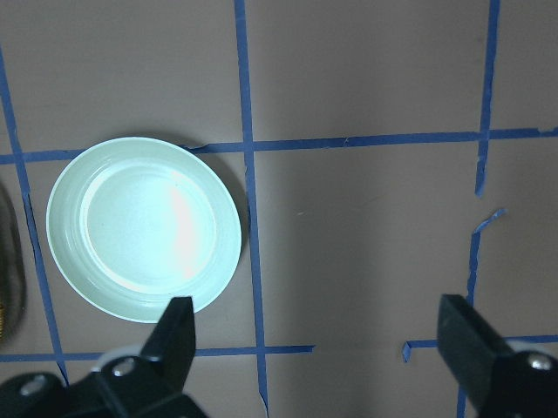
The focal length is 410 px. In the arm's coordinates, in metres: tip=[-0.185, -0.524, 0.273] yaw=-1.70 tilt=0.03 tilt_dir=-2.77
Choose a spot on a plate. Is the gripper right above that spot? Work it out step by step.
Plate: at (144, 224)
Where the gripper would land: (299, 185)
Error right in the image: about -0.164 m
Error up in the image: about -0.039 m
Image right, in the arm's axes = (cos(yaw), sin(yaw)) = (cos(-1.70), sin(-1.70)) = (-0.129, -0.992)
Image up, in the arm's axes = (-sin(yaw), cos(yaw)) = (0.992, -0.129)
Move = error right * image right + error up * image up = -0.164 * (-0.129, -0.992) + (-0.039) * (0.992, -0.129) = (-0.018, 0.168) m
Target = tip + move = (-0.185, -0.524) + (-0.018, 0.168) = (-0.203, -0.356) m
Distance to move = sqrt((-0.018)^2 + 0.168^2) = 0.169 m
Lined up (within 0.02 m)? 0.169 >= 0.02, so no
